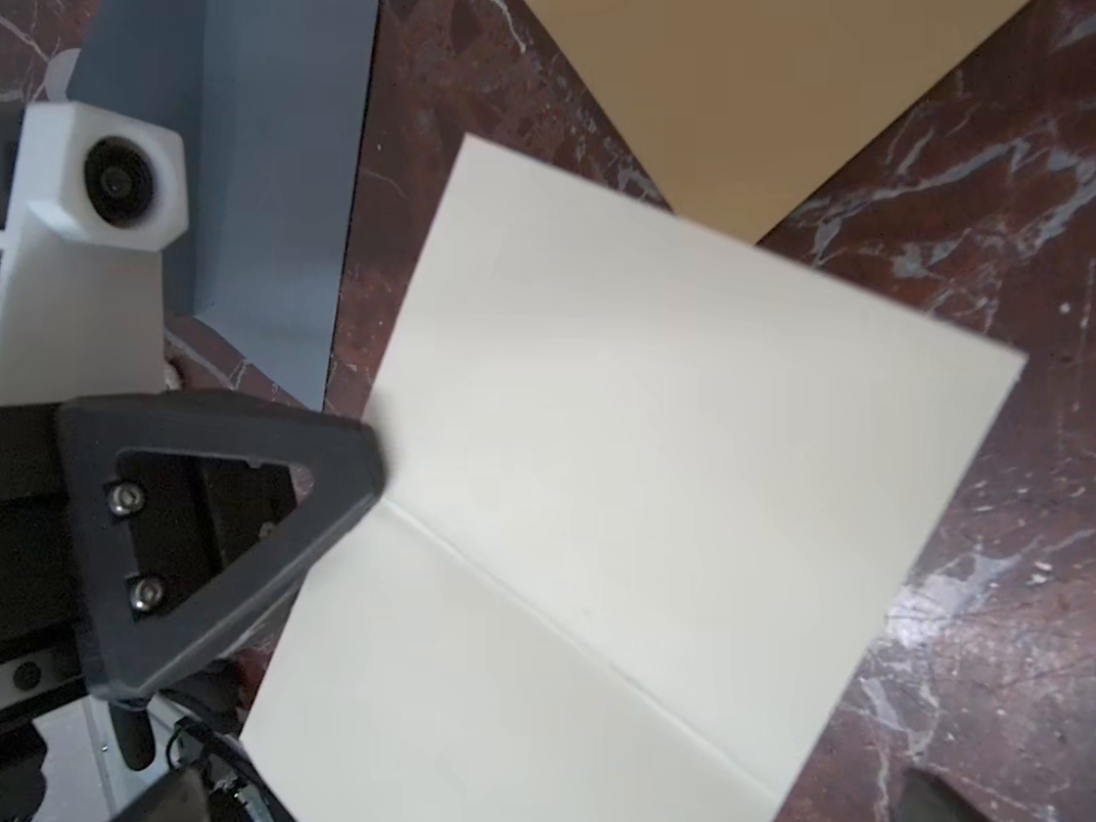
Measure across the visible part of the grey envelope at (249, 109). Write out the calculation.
True size ~ 12.9 cm
Edges: (70, 84), (361, 125)
Size in pixels = sqrt((361 - 70)**2 + (125 - 84)**2) = 294 px
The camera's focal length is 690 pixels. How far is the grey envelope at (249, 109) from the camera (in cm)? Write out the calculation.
Depth = focal length * true size / size in pixels = 690 * 12.9 / 294 = 30.3 cm
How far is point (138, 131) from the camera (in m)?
0.18
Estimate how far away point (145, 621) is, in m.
0.16
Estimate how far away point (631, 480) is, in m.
0.12
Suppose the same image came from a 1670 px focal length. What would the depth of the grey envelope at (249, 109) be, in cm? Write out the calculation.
Depth = focal length * true size / size in pixels = 1670 * 12.9 / 294 = 73.3 cm
